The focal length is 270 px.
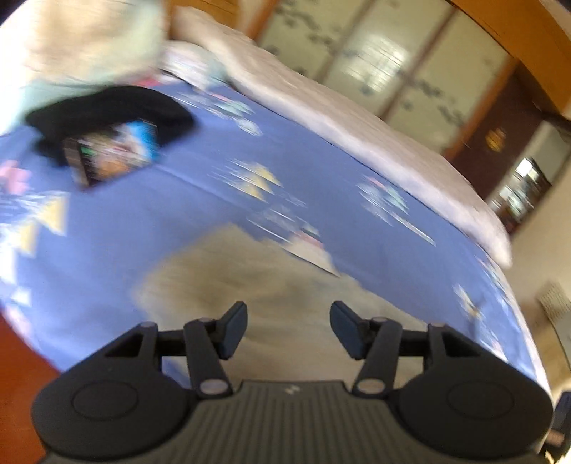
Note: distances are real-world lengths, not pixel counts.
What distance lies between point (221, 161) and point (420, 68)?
2.298 m

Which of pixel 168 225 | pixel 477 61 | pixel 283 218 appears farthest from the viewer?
pixel 477 61

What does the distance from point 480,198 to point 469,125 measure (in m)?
1.371

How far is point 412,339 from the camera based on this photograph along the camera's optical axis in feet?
0.289

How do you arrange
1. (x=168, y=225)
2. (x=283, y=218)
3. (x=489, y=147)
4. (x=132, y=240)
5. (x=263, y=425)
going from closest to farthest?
(x=263, y=425)
(x=132, y=240)
(x=168, y=225)
(x=283, y=218)
(x=489, y=147)

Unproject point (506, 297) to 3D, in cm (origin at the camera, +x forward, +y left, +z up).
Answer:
(80.2, -84.9, -21.2)

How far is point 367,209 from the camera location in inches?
26.55

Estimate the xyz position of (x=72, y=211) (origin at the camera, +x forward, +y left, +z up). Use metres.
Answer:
(0.251, 0.280, 0.043)

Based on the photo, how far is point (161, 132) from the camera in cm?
42.3

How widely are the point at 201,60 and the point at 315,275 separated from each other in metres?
0.876

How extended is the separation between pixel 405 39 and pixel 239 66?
176.8cm

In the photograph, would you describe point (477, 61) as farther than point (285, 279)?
Yes

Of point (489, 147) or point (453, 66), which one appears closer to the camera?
point (453, 66)

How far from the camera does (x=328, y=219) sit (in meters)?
0.535

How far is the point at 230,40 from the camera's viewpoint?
1.015 metres

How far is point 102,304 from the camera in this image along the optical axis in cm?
20.9

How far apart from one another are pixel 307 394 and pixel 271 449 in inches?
0.73

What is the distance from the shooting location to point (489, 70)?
5.113 ft

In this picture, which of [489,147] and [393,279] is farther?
[489,147]

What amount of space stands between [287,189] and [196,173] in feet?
0.623

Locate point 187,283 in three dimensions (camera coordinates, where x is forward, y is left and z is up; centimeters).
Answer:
(28.0, 11.8, -4.4)

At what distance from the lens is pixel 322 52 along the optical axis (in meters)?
1.918

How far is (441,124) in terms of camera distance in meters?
2.046
